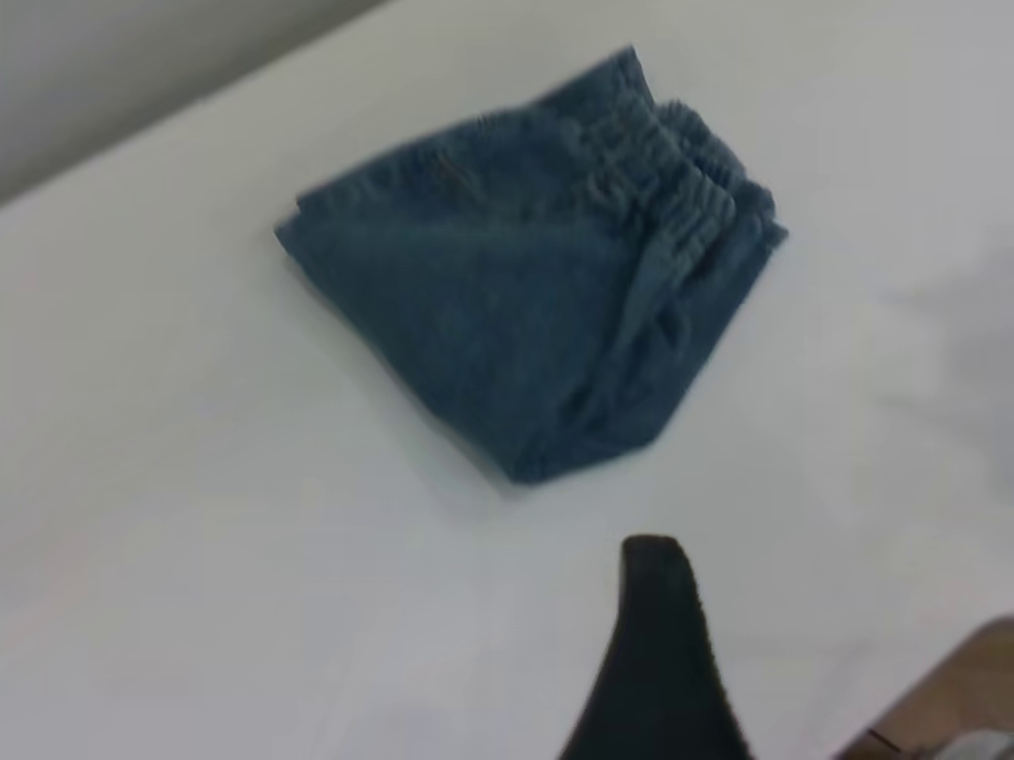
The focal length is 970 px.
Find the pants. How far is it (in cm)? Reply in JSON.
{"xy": [523, 300], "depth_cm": 56.9}
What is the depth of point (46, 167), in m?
0.68
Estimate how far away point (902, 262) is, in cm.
66.0
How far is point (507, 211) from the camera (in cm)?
59.5
